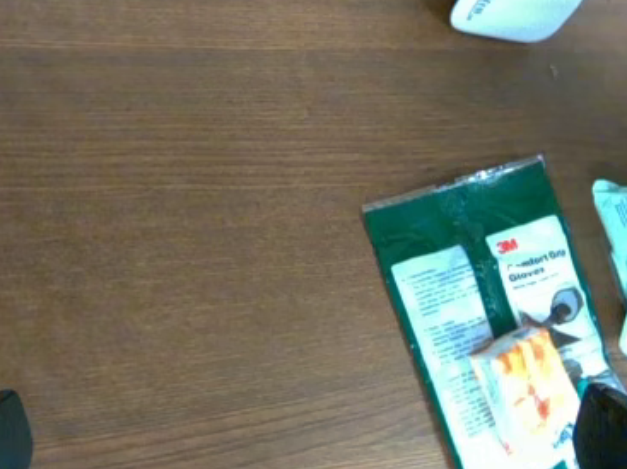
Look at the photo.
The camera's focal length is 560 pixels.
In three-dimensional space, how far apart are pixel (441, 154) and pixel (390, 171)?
1.7 inches
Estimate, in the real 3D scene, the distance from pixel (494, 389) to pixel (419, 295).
2.9 inches
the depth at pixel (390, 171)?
15.5 inches
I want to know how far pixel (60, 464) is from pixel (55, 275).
4.2 inches
